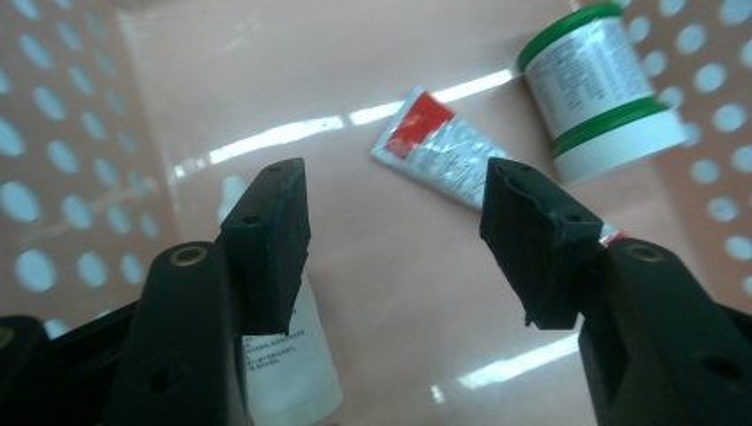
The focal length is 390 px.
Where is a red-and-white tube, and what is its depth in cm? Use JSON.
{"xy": [442, 155], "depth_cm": 15.1}
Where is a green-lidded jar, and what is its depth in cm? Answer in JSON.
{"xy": [602, 84], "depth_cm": 12.7}
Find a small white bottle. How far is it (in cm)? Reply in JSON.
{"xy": [288, 368], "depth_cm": 11.9}
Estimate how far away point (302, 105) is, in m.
0.158
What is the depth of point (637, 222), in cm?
15.9
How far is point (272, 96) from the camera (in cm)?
15.7
